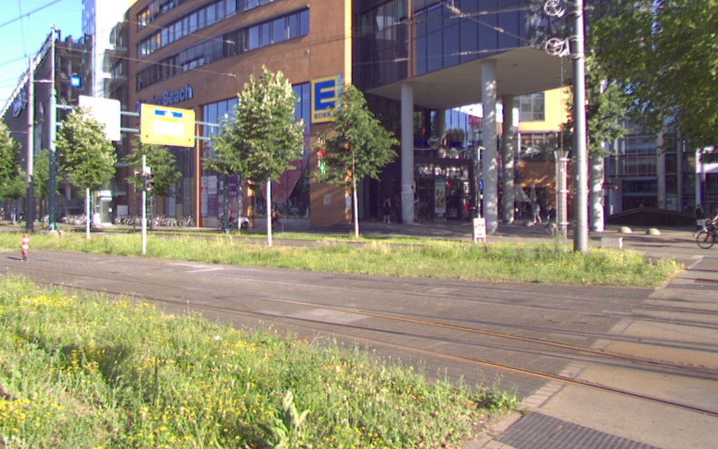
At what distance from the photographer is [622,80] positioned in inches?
1111

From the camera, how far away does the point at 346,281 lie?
587 inches

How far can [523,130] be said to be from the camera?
70965 mm

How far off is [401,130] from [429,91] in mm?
4553

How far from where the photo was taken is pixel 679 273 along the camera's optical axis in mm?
16225

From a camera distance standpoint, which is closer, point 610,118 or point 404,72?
point 610,118

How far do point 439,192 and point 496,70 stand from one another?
37.5 feet

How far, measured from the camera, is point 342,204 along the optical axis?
4304 centimetres

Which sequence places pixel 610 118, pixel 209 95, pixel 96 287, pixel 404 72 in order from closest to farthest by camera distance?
1. pixel 96 287
2. pixel 610 118
3. pixel 404 72
4. pixel 209 95

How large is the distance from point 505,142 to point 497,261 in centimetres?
3192

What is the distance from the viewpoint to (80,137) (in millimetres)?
33151

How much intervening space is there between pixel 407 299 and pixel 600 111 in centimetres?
1655

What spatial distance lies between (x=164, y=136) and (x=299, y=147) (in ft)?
56.5

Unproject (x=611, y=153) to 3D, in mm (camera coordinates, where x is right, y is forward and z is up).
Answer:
(10339, 26840, 2848)

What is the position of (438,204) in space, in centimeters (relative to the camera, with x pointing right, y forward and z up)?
(586, 4789, 147)

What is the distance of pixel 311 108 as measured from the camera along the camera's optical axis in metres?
44.2

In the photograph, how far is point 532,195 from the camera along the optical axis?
2591 inches

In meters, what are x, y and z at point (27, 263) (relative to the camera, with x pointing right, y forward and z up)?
(-10.65, 19.98, -1.22)

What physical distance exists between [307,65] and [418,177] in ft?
37.0

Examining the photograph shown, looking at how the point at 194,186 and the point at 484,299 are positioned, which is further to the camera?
the point at 194,186

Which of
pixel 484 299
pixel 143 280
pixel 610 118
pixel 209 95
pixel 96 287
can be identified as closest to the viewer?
pixel 484 299

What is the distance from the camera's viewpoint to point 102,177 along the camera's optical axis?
94.3 feet

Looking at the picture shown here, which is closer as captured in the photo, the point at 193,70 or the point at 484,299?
the point at 484,299
